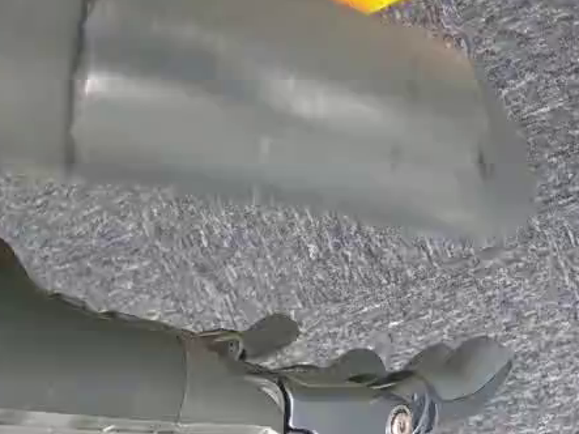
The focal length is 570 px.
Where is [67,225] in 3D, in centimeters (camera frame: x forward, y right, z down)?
(85.0, -31.3, 1.2)

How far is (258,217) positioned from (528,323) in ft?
1.174

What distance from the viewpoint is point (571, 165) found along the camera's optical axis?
0.590m

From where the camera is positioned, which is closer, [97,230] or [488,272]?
[488,272]

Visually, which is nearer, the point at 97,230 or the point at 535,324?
the point at 535,324

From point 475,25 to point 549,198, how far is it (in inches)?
8.27

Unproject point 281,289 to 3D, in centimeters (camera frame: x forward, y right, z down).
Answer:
(74.5, -0.8, 9.4)

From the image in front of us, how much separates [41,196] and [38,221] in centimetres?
3.8

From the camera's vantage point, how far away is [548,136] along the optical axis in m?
0.594

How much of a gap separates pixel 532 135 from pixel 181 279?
0.492 meters

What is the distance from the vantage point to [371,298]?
70.2 centimetres

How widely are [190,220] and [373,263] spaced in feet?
0.833

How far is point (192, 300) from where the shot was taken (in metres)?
0.796

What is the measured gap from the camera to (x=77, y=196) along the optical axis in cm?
83.5

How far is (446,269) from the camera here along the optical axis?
66.1cm

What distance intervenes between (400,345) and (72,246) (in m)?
0.487

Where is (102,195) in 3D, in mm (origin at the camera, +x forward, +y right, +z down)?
(820, -255, -30)

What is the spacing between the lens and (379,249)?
687 millimetres

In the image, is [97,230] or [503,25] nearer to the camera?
[503,25]

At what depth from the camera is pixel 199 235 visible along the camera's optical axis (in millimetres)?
775

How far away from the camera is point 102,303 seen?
853mm
